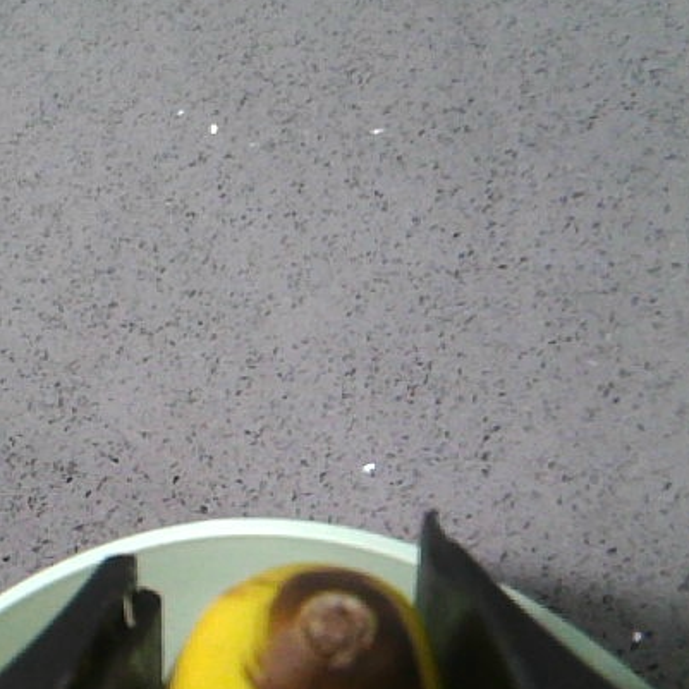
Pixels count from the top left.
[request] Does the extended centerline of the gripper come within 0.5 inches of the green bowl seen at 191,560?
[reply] no
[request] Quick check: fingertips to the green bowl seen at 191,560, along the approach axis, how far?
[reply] about 5.1 centimeters
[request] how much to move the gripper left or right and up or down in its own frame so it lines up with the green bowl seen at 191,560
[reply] left: 1.9 centimeters; down: 2.4 centimeters
